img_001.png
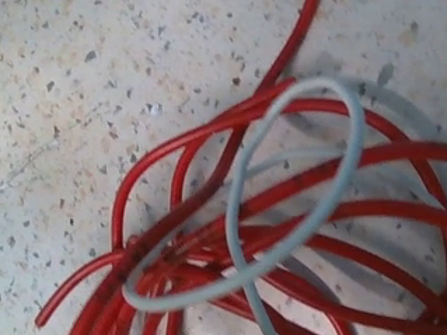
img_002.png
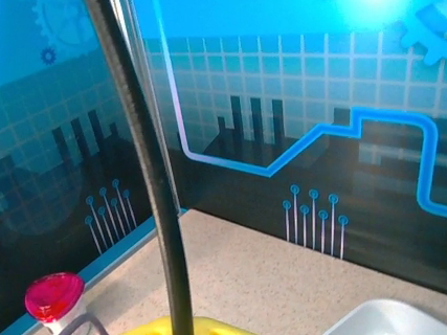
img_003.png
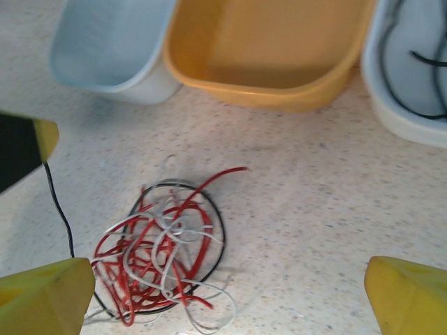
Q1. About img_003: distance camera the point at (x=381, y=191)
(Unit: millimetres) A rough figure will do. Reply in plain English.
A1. Its depth is about 210mm.

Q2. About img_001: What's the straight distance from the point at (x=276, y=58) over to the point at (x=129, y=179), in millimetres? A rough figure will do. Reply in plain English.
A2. Somewhere around 54mm.

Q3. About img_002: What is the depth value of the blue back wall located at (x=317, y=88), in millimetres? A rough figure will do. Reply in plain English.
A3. I'd say 657mm.

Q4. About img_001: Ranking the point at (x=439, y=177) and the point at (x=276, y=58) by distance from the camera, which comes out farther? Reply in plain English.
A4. Probably the point at (x=276, y=58).

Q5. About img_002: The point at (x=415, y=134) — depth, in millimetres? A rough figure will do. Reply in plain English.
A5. It's 600mm away.

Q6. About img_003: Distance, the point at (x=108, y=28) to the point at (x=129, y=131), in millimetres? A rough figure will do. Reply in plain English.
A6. Best guess: 150mm.

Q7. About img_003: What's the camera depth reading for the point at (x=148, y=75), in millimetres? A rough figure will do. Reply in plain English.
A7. The depth is 250mm.

